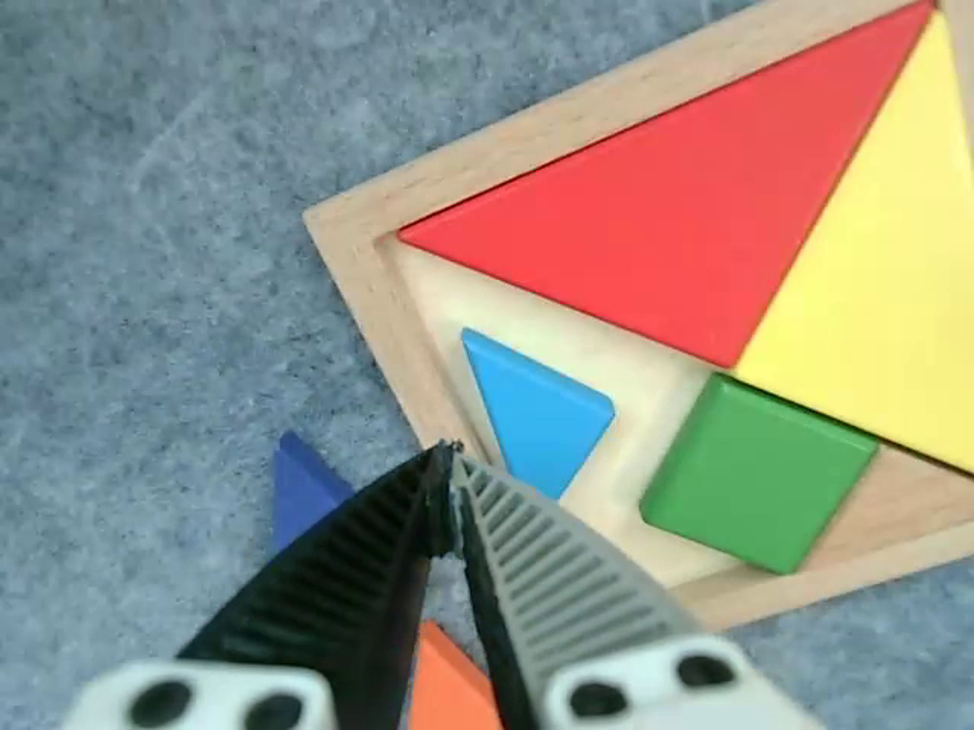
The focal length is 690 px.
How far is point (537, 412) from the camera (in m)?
0.138
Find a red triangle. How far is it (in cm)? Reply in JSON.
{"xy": [667, 228], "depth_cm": 12.3}
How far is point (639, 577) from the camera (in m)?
0.093
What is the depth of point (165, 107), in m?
0.128
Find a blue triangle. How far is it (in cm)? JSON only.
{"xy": [550, 418], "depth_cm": 13.9}
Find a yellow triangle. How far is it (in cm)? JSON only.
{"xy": [863, 338], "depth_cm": 13.0}
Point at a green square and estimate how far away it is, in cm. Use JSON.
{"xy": [755, 472], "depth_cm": 14.0}
